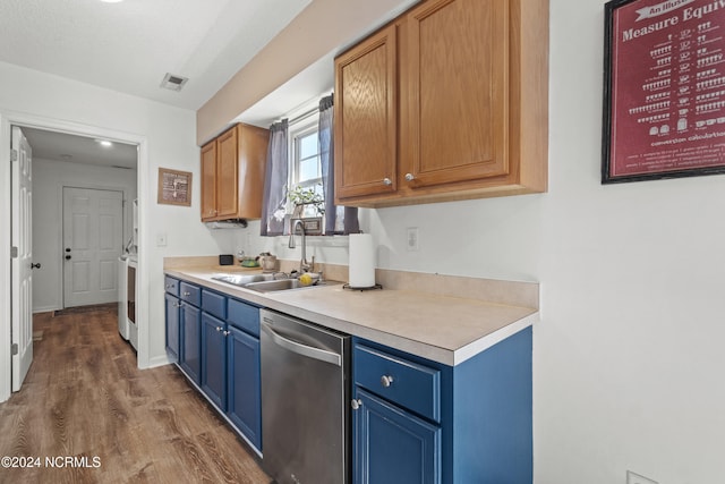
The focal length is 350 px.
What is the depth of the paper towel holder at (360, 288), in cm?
184.4
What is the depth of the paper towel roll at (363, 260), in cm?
181.4
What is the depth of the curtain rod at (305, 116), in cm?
258.5
